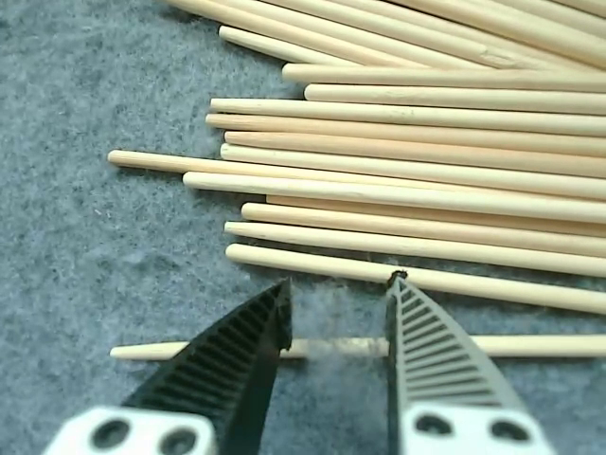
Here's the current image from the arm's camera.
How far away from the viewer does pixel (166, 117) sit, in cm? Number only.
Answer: 15.6
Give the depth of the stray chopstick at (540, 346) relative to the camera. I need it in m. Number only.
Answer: 0.119
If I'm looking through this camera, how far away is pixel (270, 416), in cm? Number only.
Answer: 13.7
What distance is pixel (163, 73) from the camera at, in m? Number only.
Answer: 0.158
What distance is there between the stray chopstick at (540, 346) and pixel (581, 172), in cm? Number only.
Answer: 5.0
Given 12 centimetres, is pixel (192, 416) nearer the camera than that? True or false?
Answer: True.
